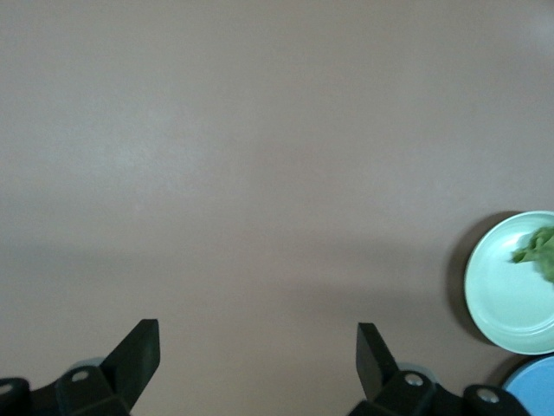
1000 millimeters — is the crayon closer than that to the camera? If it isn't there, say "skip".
skip
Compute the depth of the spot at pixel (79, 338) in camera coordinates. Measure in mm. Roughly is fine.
453 millimeters
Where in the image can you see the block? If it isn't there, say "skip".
skip
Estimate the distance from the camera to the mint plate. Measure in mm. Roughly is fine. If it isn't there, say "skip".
472 millimeters
